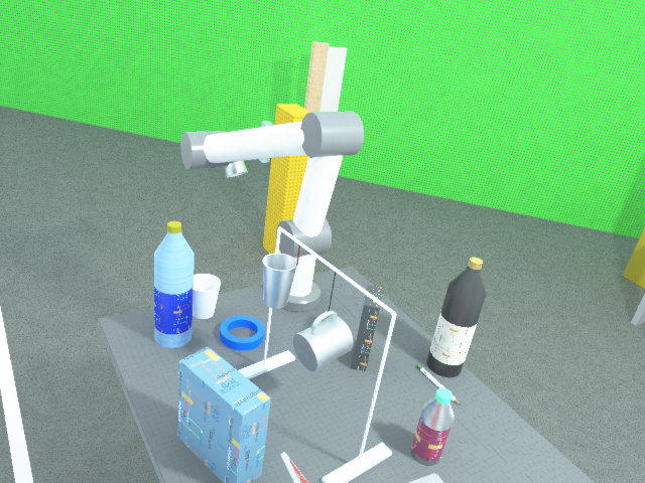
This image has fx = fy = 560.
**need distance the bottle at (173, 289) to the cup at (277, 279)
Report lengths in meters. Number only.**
0.29

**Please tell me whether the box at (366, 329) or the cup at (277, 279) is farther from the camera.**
box

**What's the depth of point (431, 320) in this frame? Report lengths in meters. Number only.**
2.78

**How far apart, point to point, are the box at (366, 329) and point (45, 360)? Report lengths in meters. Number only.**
1.50

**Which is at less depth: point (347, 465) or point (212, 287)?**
point (347, 465)

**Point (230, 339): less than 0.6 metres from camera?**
no

